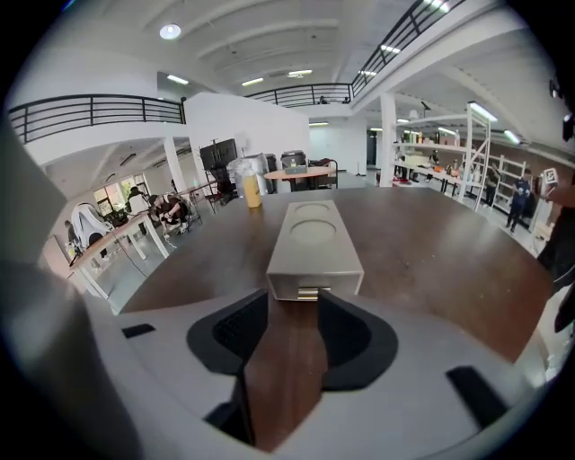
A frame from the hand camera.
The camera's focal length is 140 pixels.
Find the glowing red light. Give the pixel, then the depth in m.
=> No glowing red light in view
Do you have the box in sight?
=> Yes
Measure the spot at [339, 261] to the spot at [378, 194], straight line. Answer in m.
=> About 0.55 metres
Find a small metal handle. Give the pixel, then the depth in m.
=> [307, 293], 0.16 metres
